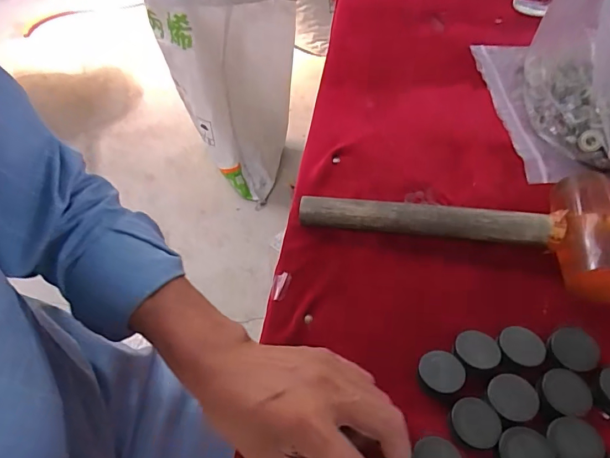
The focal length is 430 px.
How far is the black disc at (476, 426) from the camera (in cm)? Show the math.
Opposite edges: (476, 397), (476, 448)
Physical size: about 3.4 cm
Size in the image = 448 - 397 = 51 px
Distance from the camera = focal length * physical size / size in the image = 430 * 3.4 / 51 = 28.7 cm
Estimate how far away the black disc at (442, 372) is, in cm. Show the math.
Opposite edges: (418, 372), (465, 372)
Physical size: about 3.4 cm
Size in the image = 465 - 418 = 47 px
Distance from the camera = focal length * physical size / size in the image = 430 * 3.4 / 47 = 31.1 cm
